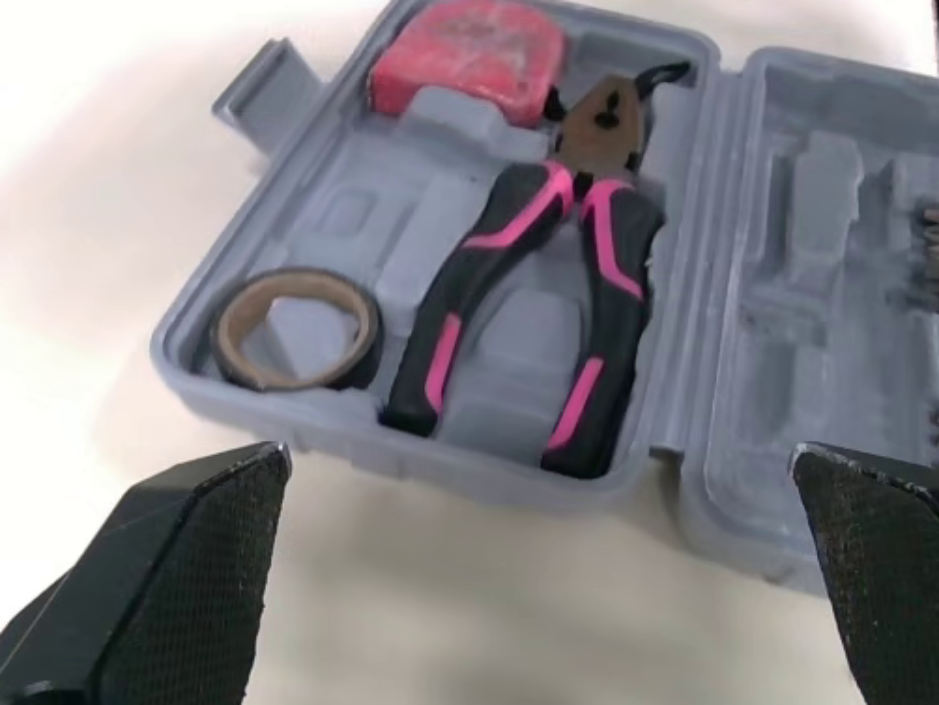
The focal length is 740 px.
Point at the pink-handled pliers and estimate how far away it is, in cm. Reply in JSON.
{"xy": [618, 272], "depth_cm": 19.8}
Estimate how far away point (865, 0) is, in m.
0.340
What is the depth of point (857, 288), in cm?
21.8
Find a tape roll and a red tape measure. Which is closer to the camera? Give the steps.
Tape roll: pixel (302, 328), depth ≈ 19.1 cm
Red tape measure: pixel (470, 77), depth ≈ 23.8 cm
Comparison: 19.1 < 23.8
Closer: tape roll
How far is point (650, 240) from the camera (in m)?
0.208
